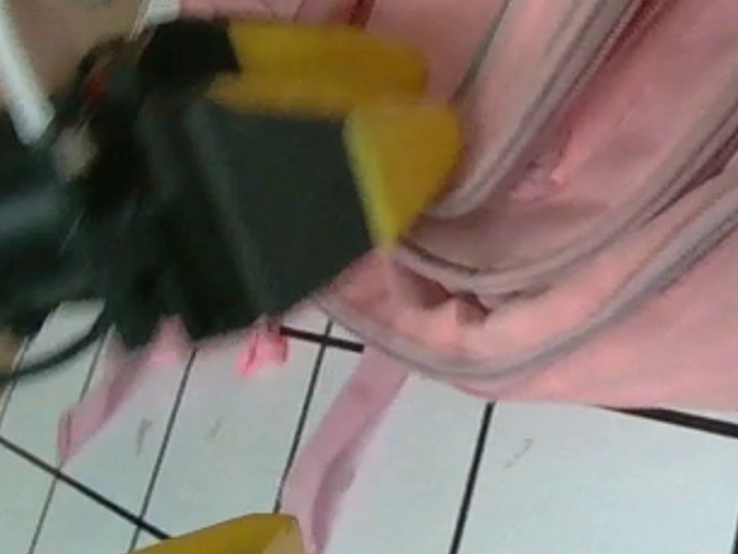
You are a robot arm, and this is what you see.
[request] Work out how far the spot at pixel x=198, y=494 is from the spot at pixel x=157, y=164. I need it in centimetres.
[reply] 24.3 centimetres
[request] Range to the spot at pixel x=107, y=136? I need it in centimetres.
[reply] 24.7 centimetres
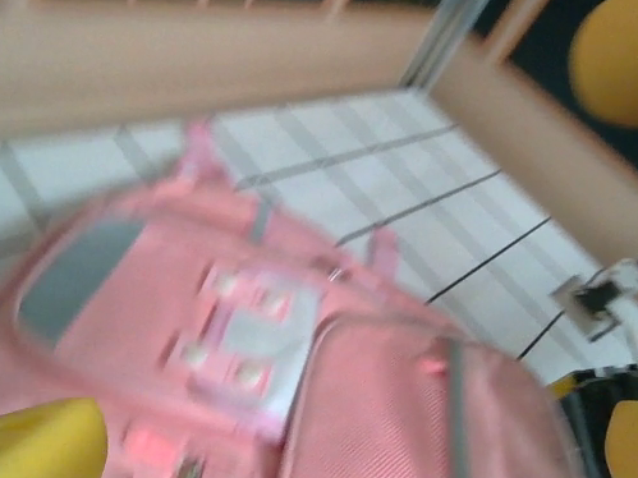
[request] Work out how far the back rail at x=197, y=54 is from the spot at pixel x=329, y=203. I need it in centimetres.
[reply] 20.8 centimetres
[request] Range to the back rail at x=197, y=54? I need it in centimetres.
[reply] 53.5 centimetres
